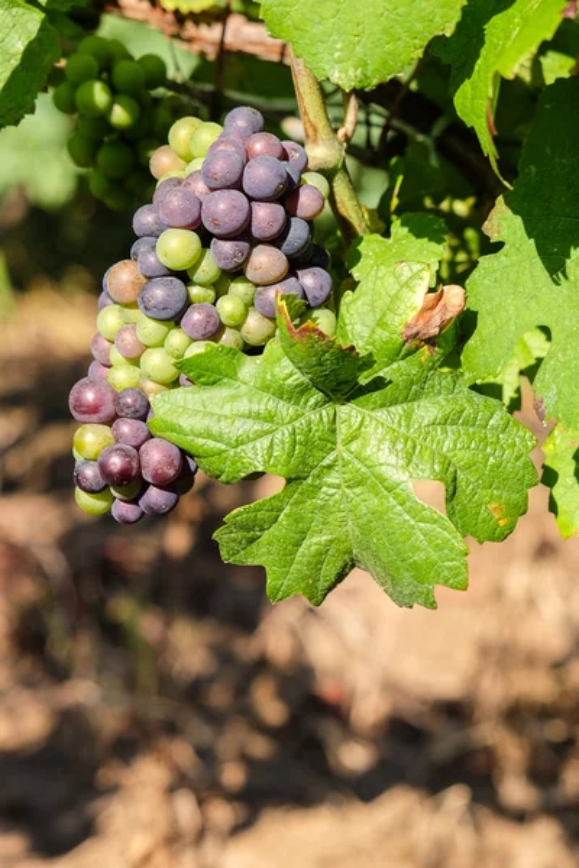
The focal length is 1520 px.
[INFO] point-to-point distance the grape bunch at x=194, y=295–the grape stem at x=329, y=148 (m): 0.063
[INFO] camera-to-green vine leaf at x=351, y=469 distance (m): 0.460
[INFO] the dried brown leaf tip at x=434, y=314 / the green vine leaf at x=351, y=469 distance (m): 0.053
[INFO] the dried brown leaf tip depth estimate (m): 0.455
